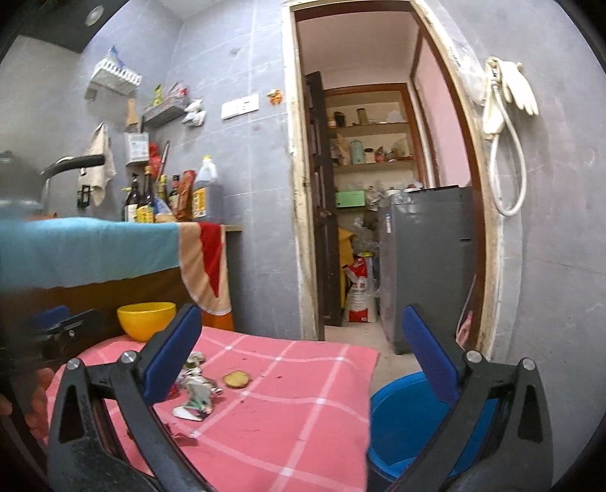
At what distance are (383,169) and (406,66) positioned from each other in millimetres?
1088

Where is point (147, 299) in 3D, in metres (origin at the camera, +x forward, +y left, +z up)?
(0.451, 0.357, -0.137)

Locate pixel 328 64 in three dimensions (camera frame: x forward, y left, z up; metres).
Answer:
(1.738, -0.283, 1.684)

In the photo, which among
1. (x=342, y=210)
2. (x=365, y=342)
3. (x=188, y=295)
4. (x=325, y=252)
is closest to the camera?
(x=188, y=295)

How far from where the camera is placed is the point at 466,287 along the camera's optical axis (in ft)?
3.086

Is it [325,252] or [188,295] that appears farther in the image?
[325,252]

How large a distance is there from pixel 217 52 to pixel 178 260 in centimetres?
107.1

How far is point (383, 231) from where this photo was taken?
128.9 centimetres

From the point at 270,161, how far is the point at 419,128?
161.0 centimetres

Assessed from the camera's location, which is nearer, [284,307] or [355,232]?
[284,307]

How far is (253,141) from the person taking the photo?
813 mm

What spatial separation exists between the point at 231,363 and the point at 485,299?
0.853m

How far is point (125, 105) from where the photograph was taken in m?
0.729

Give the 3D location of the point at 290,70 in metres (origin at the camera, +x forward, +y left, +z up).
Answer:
(0.764, 0.035, 0.694)

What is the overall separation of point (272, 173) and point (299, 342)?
59.1cm

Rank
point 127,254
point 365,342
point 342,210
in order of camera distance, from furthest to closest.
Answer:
point 342,210 > point 365,342 > point 127,254

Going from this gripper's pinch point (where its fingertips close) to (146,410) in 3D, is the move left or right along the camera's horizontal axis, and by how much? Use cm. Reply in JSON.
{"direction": "left", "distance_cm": 4.3}

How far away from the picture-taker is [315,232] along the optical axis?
0.847m

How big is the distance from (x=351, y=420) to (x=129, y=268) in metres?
0.477

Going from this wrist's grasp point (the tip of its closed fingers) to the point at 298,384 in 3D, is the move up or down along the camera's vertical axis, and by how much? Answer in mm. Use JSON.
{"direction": "down", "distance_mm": 151}

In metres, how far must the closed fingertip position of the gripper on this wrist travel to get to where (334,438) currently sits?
0.155

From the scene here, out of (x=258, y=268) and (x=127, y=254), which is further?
(x=258, y=268)

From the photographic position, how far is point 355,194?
1800 millimetres

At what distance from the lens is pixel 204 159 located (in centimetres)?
73.1

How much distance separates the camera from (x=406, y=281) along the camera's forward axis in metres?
1.022

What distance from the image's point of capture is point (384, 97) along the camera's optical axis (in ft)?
5.961

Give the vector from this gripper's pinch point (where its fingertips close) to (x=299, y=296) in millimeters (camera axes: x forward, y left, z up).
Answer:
(667, -1, -157)
